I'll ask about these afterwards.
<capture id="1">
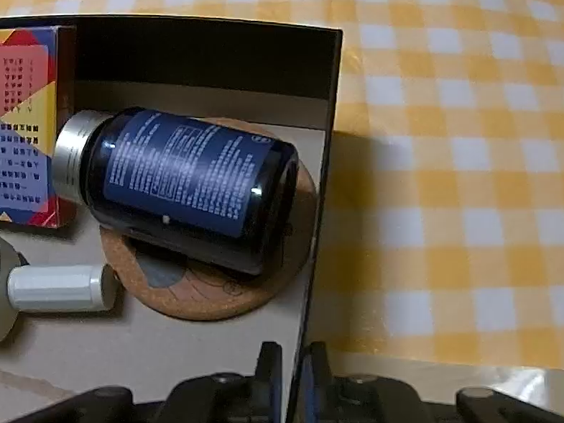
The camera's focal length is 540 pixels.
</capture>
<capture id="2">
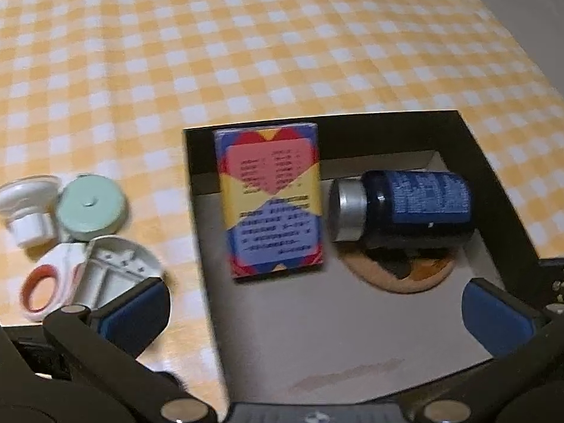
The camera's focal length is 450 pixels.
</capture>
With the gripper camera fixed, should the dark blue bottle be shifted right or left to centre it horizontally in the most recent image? Left.
